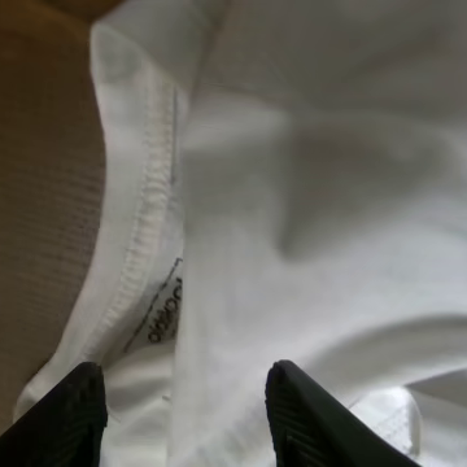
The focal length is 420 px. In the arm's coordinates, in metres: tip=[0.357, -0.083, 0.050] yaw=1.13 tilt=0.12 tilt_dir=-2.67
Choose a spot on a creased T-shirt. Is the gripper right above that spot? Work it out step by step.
Creased T-shirt: pixel (348, 231)
Spot straight below the gripper: (192, 315)
Error right in the picture: about 0.041 m
Error up in the picture: about 0.026 m
Picture right, in the arm's axes = (cos(yaw), sin(yaw)) = (cos(1.13), sin(1.13)) = (0.427, 0.904)
Picture up, in the arm's axes = (-sin(yaw), cos(yaw)) = (-0.904, 0.427)
Move = error right * picture right + error up * picture up = 0.041 * (0.427, 0.904) + 0.026 * (-0.904, 0.427) = (-0.006, 0.048) m
Target = tip + move = (0.357, -0.083) + (-0.006, 0.048) = (0.351, -0.035) m
Length of the move = sqrt((-0.006)^2 + 0.048^2) = 0.048 m
Lined up (within 0.02 m)? 0.048 >= 0.02, so no
